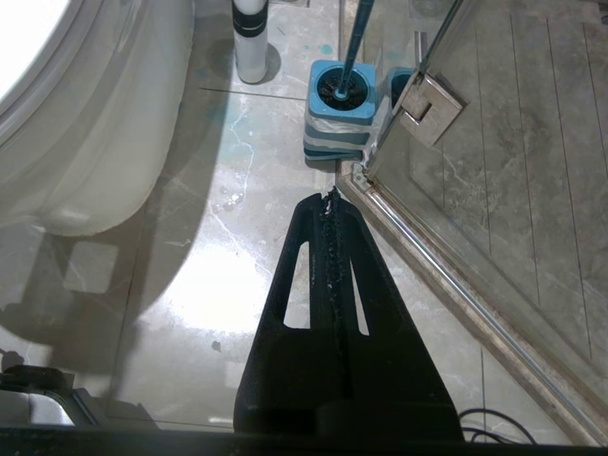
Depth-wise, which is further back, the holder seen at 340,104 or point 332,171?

point 332,171

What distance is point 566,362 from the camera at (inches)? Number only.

24

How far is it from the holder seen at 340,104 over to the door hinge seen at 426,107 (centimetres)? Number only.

14

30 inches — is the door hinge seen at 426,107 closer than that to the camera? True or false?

true

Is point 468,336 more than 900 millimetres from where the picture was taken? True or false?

false

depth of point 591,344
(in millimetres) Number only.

557

